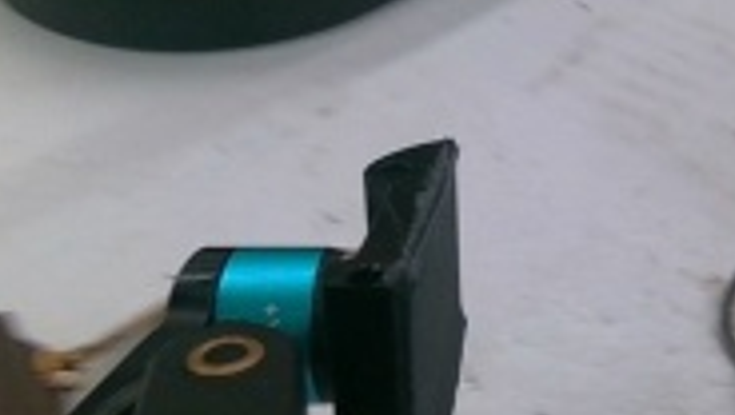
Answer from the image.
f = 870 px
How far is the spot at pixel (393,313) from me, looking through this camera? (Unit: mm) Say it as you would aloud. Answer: seventy-nine millimetres
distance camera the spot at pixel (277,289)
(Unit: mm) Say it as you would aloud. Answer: eighty-six millimetres
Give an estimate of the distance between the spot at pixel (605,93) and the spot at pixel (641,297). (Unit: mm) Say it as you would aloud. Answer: seventy-five millimetres
